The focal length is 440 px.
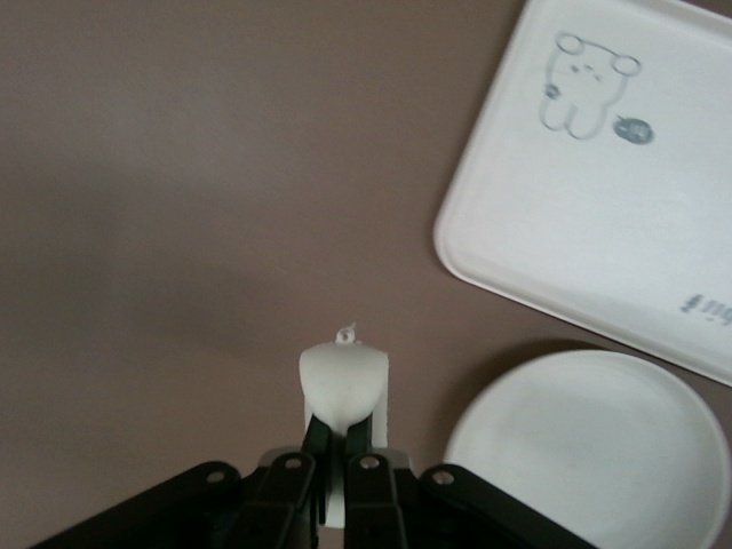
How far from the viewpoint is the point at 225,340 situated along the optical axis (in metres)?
0.350

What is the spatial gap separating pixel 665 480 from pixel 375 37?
39.3 centimetres

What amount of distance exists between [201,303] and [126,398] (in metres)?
0.106

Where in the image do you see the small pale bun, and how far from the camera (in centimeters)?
(343, 375), 14.2 centimeters

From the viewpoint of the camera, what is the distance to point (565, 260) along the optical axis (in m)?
0.320

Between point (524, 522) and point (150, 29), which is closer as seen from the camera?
point (524, 522)

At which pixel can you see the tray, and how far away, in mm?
(595, 183), 311 mm

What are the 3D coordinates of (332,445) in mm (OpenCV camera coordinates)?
(-12, 52, 139)

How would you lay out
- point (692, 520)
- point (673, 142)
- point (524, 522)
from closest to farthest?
point (524, 522)
point (673, 142)
point (692, 520)

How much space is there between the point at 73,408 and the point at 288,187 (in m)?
0.260

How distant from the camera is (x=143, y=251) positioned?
0.344 metres

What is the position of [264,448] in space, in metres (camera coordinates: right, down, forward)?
(-0.086, 0.138, 0.361)

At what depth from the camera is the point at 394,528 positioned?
3.43 inches

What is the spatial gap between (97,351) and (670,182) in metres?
0.453

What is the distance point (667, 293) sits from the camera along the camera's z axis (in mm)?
319

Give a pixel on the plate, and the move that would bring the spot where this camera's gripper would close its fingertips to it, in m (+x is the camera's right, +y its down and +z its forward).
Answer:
[589,458], offset (0.181, 0.076, 0.177)

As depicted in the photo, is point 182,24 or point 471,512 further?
point 182,24

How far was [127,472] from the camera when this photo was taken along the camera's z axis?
0.372 m

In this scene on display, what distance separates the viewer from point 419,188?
1.063 ft

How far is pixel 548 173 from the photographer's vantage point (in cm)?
31.2
